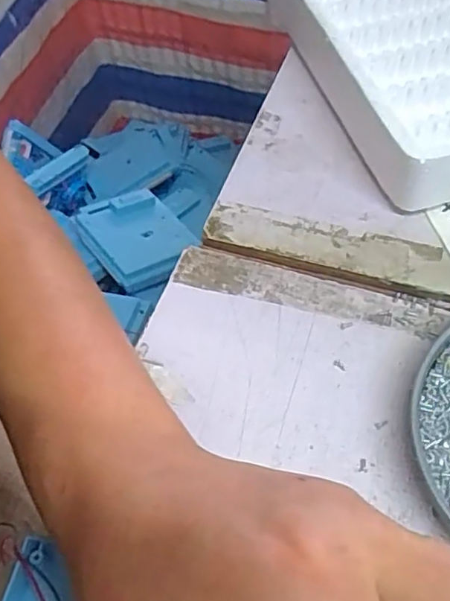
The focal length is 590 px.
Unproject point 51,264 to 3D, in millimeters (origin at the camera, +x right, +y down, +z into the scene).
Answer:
(-71, -14, 257)

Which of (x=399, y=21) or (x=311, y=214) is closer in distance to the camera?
(x=311, y=214)

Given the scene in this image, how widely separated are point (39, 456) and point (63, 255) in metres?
0.105

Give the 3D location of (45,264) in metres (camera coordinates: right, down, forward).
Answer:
(-0.072, -0.014, 0.255)

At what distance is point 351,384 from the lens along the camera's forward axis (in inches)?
11.30

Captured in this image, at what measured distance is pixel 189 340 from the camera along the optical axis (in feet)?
1.011

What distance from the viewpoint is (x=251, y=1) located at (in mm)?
1042

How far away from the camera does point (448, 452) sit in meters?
0.253

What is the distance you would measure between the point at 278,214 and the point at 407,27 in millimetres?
165

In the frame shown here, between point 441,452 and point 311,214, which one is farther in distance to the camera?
point 311,214

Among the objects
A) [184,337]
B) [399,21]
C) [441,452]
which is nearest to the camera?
[441,452]

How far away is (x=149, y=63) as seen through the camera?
1.251m

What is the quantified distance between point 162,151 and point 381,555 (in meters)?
0.936

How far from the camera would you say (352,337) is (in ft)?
0.989

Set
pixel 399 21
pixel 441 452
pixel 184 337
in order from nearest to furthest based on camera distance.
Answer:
pixel 441 452, pixel 184 337, pixel 399 21

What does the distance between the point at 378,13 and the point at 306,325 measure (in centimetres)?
23.7

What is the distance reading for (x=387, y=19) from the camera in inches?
15.63

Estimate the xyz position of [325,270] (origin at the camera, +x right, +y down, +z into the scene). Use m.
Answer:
(0.057, -0.015, 0.321)

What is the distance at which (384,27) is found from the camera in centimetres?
39.1

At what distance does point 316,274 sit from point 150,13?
100.2 centimetres

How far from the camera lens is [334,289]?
1.048ft

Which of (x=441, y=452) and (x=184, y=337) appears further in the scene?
(x=184, y=337)

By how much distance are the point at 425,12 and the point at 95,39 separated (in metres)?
0.998
